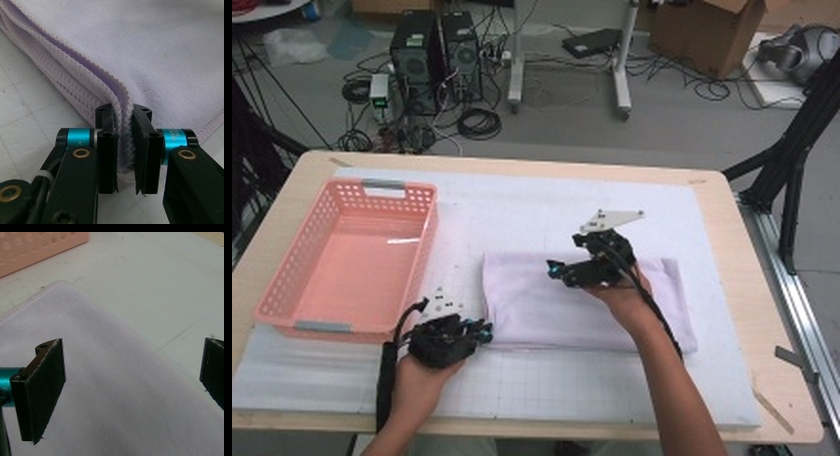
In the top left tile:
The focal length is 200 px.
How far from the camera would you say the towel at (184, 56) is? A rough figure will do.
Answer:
18 centimeters
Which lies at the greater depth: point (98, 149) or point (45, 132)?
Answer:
point (45, 132)
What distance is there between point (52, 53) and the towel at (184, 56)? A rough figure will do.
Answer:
12 centimeters
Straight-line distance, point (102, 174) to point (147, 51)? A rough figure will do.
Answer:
12 centimeters
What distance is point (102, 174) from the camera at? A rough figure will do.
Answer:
8 centimeters
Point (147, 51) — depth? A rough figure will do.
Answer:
16 centimeters
